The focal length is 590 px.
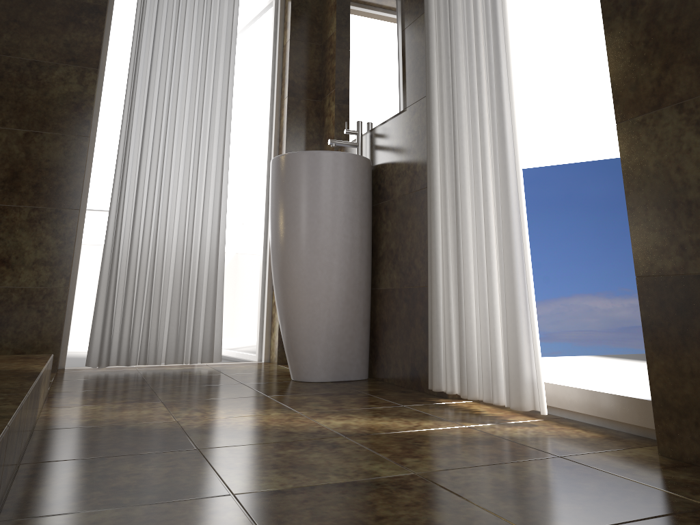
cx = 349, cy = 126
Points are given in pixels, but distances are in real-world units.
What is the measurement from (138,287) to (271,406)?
49.2 inches

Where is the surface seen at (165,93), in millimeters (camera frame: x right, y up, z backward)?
(-956, 172, -3054)

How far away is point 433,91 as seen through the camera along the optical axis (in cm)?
218

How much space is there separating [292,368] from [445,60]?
1343 mm

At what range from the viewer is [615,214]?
14.9 m

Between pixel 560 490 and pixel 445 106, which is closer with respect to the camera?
pixel 560 490

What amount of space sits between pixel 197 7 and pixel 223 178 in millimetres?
970

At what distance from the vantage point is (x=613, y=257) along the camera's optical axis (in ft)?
48.1

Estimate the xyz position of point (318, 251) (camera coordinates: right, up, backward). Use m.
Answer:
(-0.12, -0.50, -2.34)

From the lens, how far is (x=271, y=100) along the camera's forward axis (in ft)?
11.6

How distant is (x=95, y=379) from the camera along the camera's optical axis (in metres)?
2.36

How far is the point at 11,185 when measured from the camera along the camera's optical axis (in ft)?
8.89

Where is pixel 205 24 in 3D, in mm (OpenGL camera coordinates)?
(-795, 563, -3250)

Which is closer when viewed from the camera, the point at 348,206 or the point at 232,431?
the point at 232,431

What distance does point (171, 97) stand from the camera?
309cm

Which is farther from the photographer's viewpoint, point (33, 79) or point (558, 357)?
point (558, 357)

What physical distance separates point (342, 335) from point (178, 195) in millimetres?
1159

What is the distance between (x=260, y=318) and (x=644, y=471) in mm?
2358

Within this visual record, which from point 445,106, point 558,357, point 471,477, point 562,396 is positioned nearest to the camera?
point 471,477

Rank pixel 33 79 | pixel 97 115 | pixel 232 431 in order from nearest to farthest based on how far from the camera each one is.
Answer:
pixel 232 431, pixel 33 79, pixel 97 115

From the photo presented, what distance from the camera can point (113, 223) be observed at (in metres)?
2.78

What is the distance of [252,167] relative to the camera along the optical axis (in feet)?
11.9

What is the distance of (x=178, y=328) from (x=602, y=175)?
14.5 metres
